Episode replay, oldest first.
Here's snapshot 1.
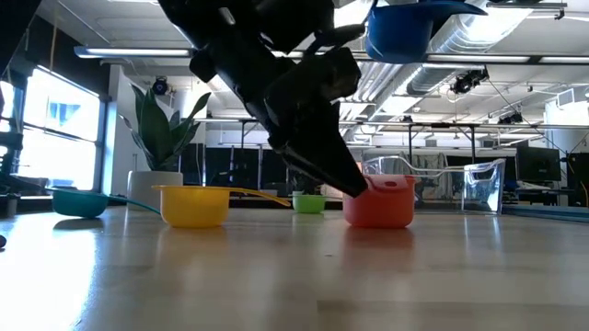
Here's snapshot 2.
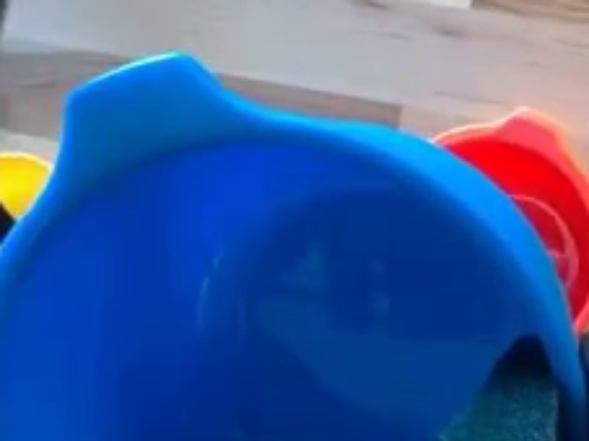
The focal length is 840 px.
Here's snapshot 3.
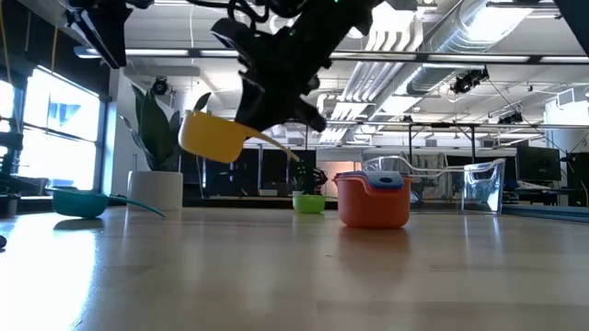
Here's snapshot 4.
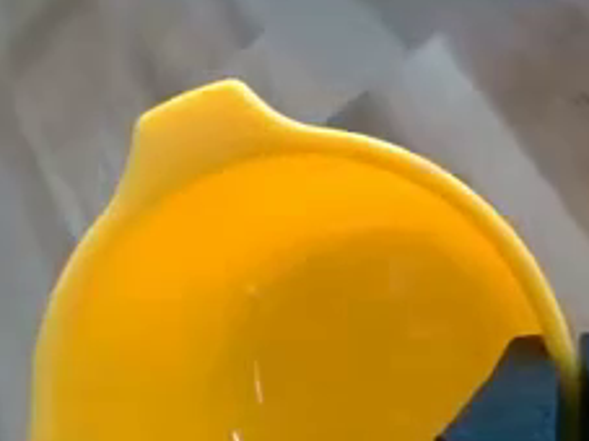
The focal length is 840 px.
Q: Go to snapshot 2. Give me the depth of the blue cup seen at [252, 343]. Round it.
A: Somewhere near 5 inches.
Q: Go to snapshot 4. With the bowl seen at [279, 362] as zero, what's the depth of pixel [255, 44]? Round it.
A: Approximately 6 inches.
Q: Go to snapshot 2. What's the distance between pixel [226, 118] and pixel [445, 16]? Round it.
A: It's about 10 inches.
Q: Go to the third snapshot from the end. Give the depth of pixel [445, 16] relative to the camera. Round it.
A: It's 14 inches away.
